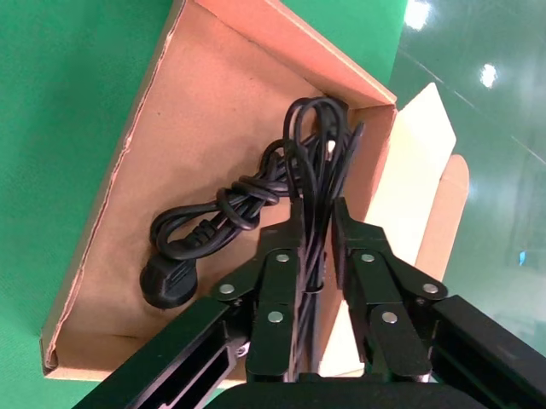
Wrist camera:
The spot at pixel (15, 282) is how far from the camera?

roughly 20.5 cm

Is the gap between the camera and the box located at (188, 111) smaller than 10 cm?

no

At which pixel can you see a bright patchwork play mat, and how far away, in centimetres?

I'd need a view that shows the bright patchwork play mat, and this one doesn't.

